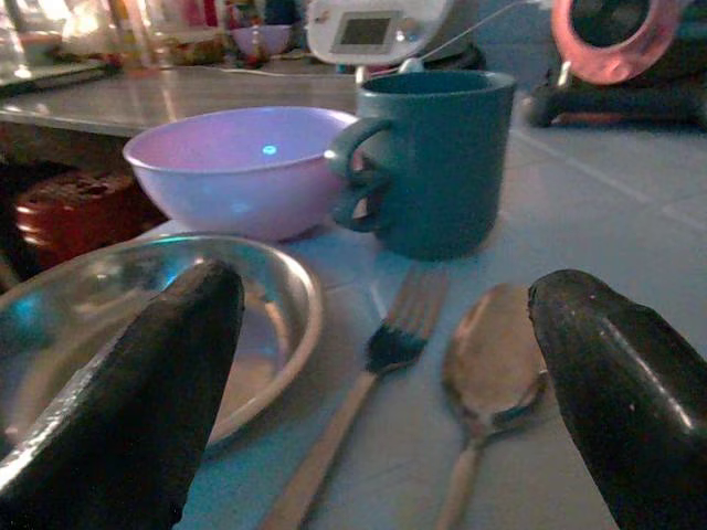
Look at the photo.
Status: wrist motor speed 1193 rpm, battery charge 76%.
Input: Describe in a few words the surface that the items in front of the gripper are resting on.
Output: A pale, tiled-looking surface
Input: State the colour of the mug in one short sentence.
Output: The mug is dark teal.
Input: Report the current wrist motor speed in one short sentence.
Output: The wrist motor speed is 1193 rpm.
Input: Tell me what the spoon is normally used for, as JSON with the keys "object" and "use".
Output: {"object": "spoon", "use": "scooping, stirring and eating food"}
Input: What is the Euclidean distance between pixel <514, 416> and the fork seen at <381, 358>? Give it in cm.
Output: 5.5 cm
